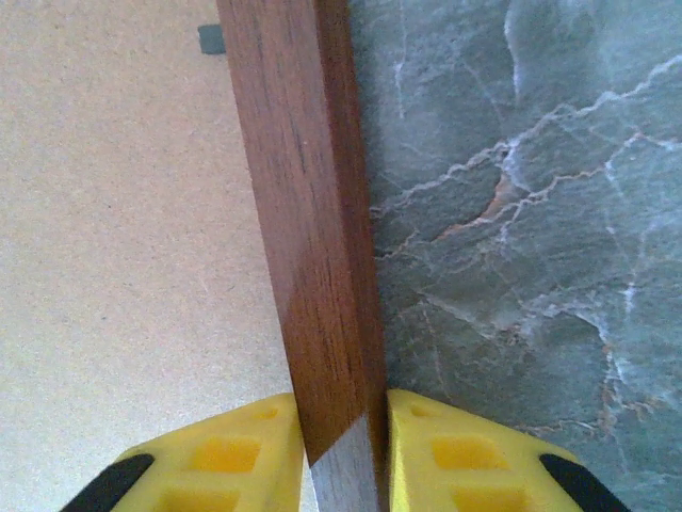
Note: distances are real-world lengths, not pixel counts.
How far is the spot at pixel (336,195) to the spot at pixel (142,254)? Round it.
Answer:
They're about 6 centimetres apart.
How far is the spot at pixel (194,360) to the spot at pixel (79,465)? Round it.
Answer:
They're about 8 centimetres apart.
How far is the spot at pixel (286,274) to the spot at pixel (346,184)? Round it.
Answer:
They're about 2 centimetres apart.
